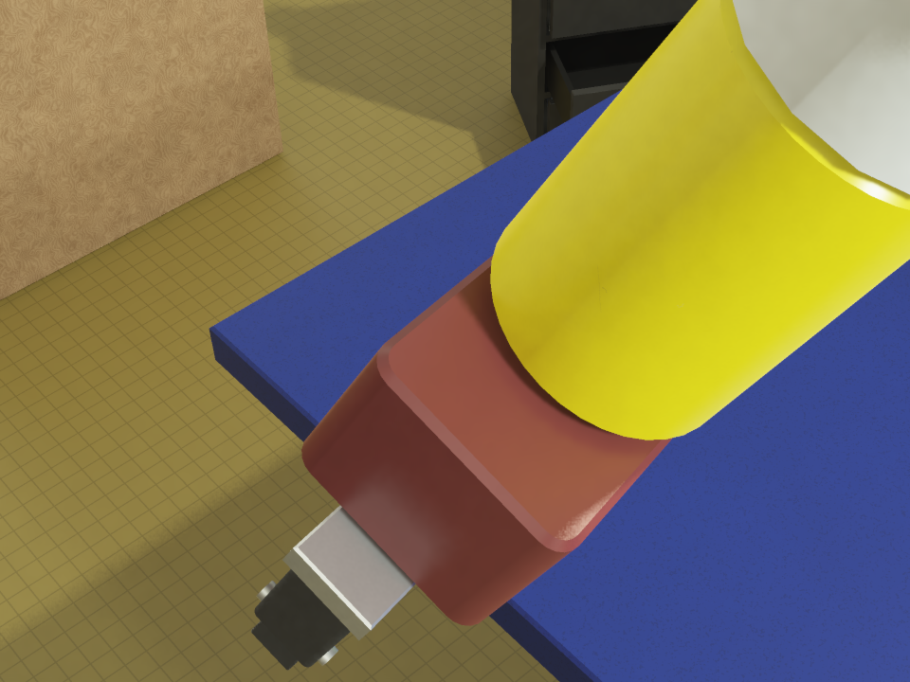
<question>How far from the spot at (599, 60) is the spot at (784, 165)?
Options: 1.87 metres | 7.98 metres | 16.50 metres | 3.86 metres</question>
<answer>1.87 metres</answer>
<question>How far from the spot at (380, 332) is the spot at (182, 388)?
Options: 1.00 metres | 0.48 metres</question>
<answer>1.00 metres</answer>
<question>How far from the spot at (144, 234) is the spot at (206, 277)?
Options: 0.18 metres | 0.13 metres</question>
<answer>0.13 metres</answer>
